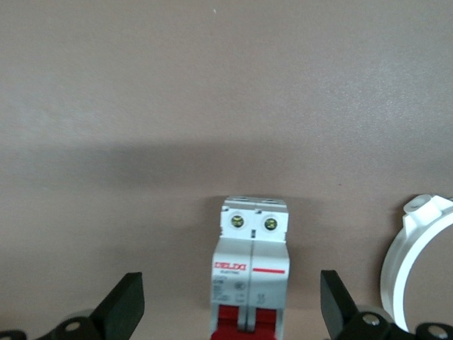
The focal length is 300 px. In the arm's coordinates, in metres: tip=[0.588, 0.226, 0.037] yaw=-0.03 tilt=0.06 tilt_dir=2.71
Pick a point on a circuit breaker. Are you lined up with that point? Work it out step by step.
Circuit breaker: pixel (251, 263)
Going straight down, the gripper lands at: (231, 277)
Error right in the image ≈ 0.012 m
Error up in the image ≈ 0.015 m
Image right, in the arm's axes = (cos(yaw), sin(yaw)) = (cos(-0.03), sin(-0.03)) = (1.000, -0.030)
Image up, in the arm's axes = (-sin(yaw), cos(yaw)) = (0.030, 1.000)
Move = error right × image right + error up × image up = 0.012 × (1.000, -0.030) + 0.015 × (0.030, 1.000) = (0.012, 0.015) m
New position = tip + move = (0.588, 0.226) + (0.012, 0.015) = (0.600, 0.241) m
Distance to move = √(0.012² + 0.015²) = 0.019 m
Lined up (within 0.02 m)? 0.019 < 0.02, so yes
